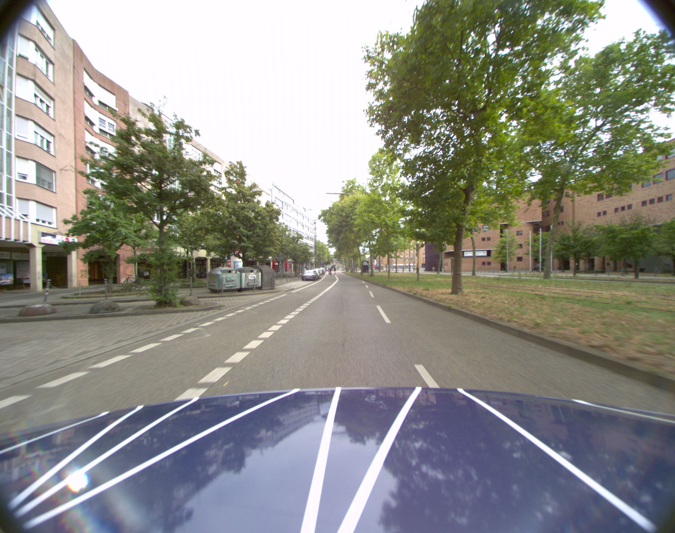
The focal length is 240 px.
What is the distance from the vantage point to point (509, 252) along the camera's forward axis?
51.0 m

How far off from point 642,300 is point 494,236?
61382 mm

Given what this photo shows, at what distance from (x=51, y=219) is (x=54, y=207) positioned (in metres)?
0.92

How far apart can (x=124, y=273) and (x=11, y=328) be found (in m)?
22.1

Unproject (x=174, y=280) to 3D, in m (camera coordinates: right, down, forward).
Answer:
(-6.80, 0.45, 9.82)

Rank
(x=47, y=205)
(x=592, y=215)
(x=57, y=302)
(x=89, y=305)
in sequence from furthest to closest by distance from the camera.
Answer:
(x=592, y=215), (x=47, y=205), (x=57, y=302), (x=89, y=305)

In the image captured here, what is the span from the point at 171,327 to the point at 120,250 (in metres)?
11.0

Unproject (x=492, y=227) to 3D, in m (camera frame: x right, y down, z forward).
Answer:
(21.31, -5.74, 32.77)

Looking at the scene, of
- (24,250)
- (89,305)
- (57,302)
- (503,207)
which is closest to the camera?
(89,305)

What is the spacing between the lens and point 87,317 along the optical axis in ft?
26.8

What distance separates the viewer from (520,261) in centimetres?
6333

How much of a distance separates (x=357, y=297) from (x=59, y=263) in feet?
90.4

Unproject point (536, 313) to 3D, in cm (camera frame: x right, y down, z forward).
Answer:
(607, 138, 729)

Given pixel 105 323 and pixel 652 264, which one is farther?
pixel 652 264

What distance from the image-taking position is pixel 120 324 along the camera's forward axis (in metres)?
7.64

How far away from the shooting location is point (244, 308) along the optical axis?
10.8m

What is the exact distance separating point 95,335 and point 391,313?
8976 millimetres

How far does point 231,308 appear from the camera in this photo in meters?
10.7

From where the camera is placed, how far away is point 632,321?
239 inches

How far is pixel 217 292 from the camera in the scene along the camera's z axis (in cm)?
1438

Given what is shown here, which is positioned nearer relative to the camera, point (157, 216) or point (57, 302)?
point (157, 216)

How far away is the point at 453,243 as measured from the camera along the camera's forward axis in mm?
11519

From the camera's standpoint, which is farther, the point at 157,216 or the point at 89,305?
the point at 89,305
